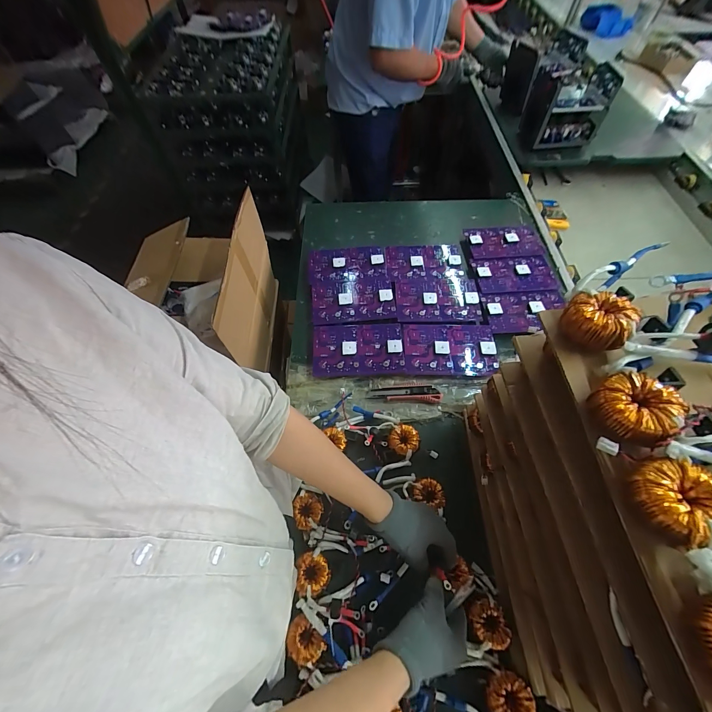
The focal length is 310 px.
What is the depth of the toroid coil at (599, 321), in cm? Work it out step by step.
Edge pixels: (558, 321), (639, 320)
Actual size across the view ~ 8.4 cm
Size in the image = sqrt((639 - 558)**2 + (321 - 320)**2) = 81 px
Depth = focal length * actual size / size in the image = 310 * 8.4 / 81 = 32.1 cm
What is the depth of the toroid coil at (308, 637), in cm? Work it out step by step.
Edge pixels: (290, 623), (319, 658)
Actual size across the view ~ 6.7 cm
Size in the image = sqrt((319 - 290)**2 + (658 - 623)**2) = 45 px
Depth = focal length * actual size / size in the image = 310 * 6.7 / 45 = 46.2 cm
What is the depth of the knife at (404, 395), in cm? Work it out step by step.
Edge pixels: (369, 391), (442, 395)
Actual size across the view ~ 15.6 cm
Size in the image = sqrt((442 - 369)**2 + (395 - 391)**2) = 73 px
Depth = focal length * actual size / size in the image = 310 * 15.6 / 73 = 66.2 cm
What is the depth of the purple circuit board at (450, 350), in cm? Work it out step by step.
Edge pixels: (403, 350), (497, 351)
Actual size across the view ~ 20.8 cm
Size in the image = sqrt((497 - 403)**2 + (351 - 350)**2) = 94 px
Depth = focal length * actual size / size in the image = 310 * 20.8 / 94 = 68.6 cm
